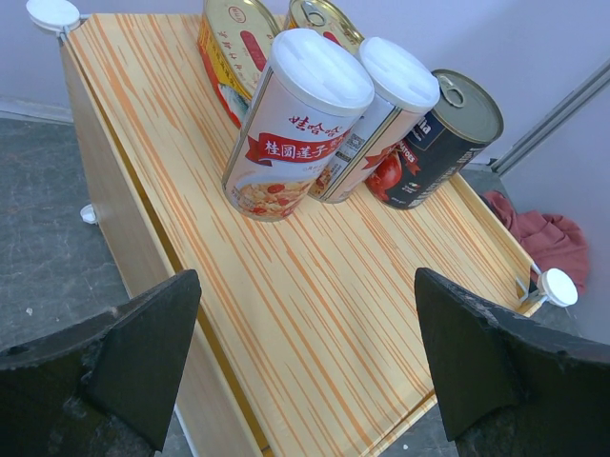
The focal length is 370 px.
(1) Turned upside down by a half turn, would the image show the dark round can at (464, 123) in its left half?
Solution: yes
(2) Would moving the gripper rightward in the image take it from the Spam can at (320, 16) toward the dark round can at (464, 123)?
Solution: yes
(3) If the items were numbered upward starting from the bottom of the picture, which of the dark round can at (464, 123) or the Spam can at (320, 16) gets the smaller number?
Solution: the dark round can
